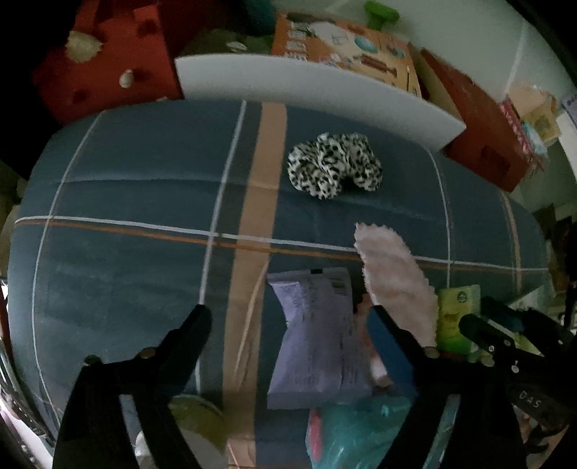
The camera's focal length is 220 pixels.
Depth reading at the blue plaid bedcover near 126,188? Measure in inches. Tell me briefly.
Approximately 6.1 inches.
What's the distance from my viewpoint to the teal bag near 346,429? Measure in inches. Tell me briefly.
That's 3.4 inches.
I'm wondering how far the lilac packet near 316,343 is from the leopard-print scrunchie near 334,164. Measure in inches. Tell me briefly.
Best guess: 4.8 inches.
